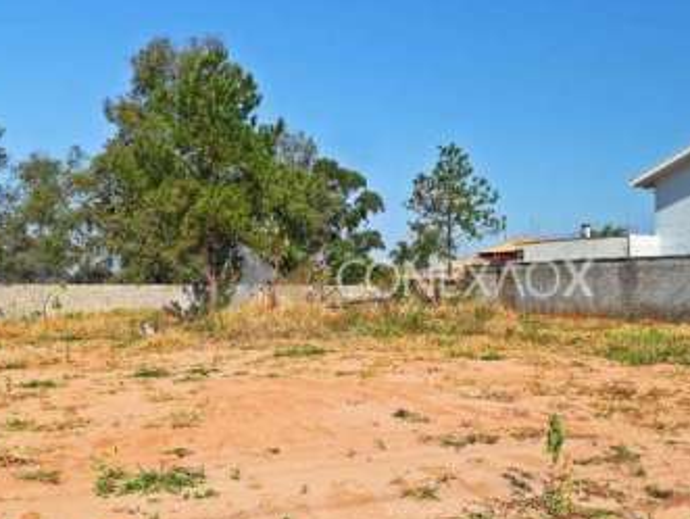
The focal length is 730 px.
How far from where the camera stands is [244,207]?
753 inches

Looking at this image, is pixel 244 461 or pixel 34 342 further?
pixel 34 342

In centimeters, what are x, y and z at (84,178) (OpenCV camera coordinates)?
(-1061, -330, 3096)

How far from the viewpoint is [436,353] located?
10.1 meters

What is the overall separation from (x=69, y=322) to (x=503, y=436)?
51.9 ft

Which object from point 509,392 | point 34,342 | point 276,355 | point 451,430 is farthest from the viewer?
point 34,342

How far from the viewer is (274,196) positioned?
65.8 ft

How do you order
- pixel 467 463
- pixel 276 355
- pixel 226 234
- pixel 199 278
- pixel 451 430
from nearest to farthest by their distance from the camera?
1. pixel 467 463
2. pixel 451 430
3. pixel 276 355
4. pixel 226 234
5. pixel 199 278

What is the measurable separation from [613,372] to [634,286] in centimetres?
881

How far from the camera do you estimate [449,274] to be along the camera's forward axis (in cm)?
1987

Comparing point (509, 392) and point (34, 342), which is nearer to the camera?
point (509, 392)

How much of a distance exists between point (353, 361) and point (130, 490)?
568 cm

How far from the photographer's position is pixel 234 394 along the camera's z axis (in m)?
6.68

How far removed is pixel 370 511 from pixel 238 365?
6053mm

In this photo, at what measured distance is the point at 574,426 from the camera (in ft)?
16.4

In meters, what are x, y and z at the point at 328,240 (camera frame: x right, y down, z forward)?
(-0.73, -0.87, 35.17)

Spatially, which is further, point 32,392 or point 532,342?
point 532,342

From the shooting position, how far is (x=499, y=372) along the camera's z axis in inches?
315

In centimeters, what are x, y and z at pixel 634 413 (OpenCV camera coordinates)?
(222, 118, 536)

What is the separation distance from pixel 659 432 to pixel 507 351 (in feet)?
18.0

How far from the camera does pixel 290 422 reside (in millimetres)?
5303

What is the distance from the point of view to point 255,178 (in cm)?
1974

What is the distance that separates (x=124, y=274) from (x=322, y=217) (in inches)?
355
